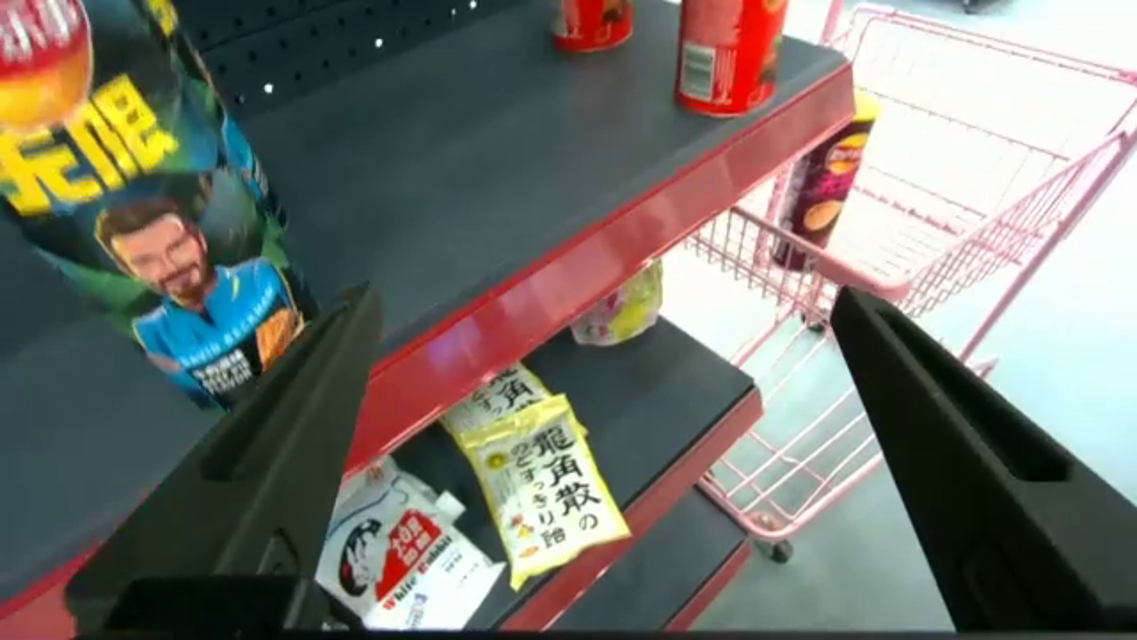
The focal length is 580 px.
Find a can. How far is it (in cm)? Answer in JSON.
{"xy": [729, 27], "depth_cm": 34.1}
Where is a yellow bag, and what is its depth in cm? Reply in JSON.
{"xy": [555, 509], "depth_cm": 62.5}
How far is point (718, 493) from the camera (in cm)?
104.0
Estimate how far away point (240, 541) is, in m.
0.070
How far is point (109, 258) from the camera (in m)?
0.181
